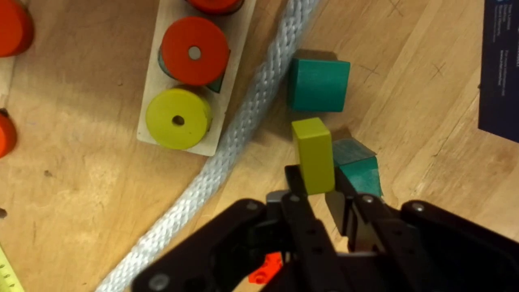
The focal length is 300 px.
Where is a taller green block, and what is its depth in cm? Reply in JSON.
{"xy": [318, 76], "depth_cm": 18.6}
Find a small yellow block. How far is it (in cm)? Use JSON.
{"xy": [312, 136], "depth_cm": 14.7}
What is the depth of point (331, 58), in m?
0.205
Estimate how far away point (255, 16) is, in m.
0.191
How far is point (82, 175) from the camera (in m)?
0.214
